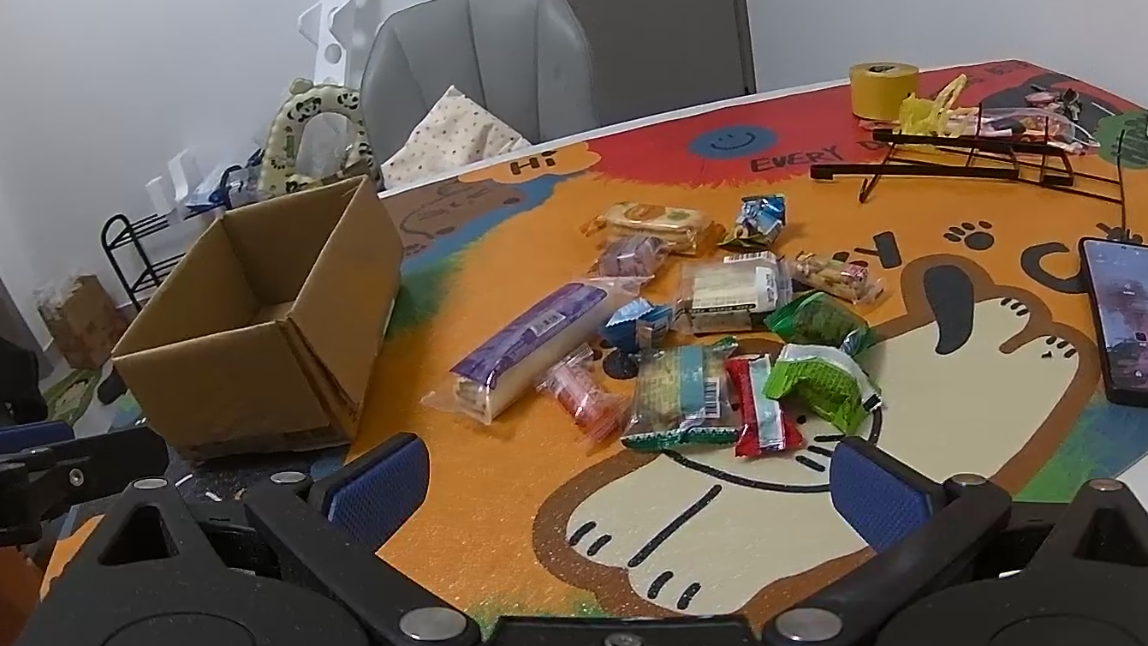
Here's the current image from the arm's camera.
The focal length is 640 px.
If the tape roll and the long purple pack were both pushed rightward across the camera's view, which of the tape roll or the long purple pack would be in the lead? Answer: the tape roll
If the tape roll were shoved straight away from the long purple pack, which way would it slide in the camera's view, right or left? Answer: right
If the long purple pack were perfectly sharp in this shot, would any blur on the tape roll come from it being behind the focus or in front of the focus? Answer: behind the focus
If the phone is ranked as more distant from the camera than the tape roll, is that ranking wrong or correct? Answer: wrong
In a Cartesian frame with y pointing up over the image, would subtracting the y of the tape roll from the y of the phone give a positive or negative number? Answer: negative
